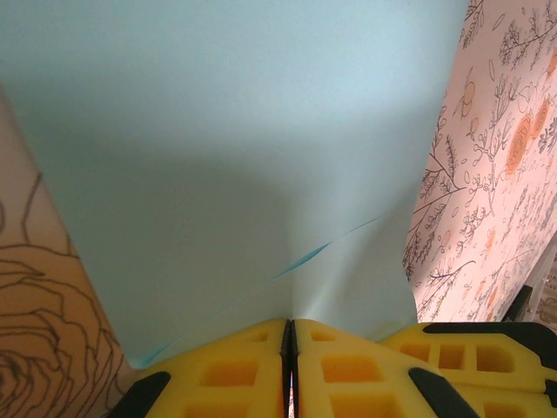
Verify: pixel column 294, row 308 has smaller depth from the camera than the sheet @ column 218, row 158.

no

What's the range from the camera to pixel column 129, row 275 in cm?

about 5.8 cm

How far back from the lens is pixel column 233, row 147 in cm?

about 6.4 cm

